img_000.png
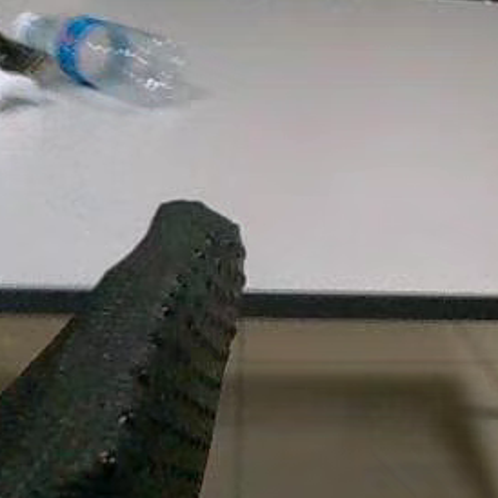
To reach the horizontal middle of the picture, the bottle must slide right.
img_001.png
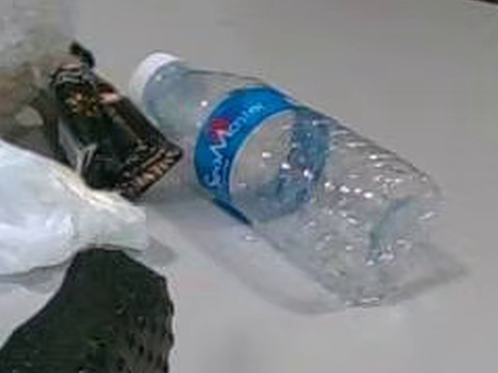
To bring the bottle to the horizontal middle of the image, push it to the left.
